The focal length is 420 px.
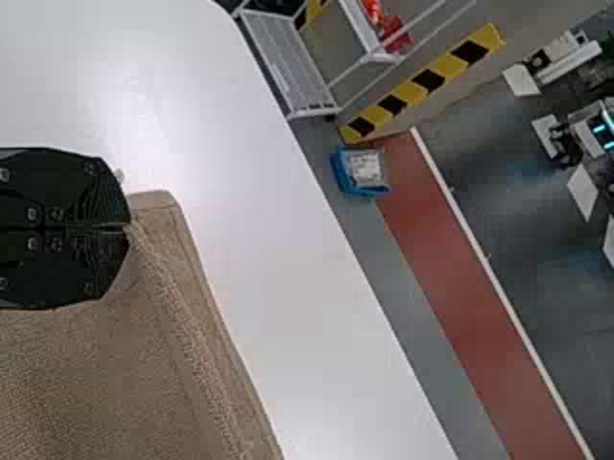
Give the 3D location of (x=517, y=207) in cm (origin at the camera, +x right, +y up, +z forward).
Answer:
(182.0, 19.3, 379.1)

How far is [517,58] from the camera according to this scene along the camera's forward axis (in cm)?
215.6

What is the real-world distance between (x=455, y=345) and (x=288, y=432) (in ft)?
6.919

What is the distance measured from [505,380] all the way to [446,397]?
0.664 meters

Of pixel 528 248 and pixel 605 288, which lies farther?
pixel 605 288

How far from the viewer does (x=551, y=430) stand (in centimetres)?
260.8

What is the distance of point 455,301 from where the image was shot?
2396mm

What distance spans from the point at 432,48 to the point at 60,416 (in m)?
1.907

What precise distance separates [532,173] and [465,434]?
11.475 feet

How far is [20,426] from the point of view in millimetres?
192

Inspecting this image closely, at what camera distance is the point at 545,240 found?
4.002 m

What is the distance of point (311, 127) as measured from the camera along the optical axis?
6.495ft

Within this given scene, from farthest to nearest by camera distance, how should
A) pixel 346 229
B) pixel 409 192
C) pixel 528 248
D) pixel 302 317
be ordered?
pixel 528 248 > pixel 409 192 > pixel 346 229 > pixel 302 317

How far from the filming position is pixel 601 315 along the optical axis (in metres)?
4.276

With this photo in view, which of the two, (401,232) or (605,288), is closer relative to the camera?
(401,232)

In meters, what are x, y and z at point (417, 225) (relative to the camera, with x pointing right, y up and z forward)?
(0.616, 0.027, 2.415)

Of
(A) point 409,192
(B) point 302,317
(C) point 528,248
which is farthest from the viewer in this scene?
(C) point 528,248

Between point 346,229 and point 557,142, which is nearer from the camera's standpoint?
point 346,229

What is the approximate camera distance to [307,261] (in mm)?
386

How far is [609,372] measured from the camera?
12.274ft

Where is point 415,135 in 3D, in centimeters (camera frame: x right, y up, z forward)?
(72.2, 64.2, 287.5)

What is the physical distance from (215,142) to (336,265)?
16.4 cm

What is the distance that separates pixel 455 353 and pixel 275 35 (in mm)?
1806
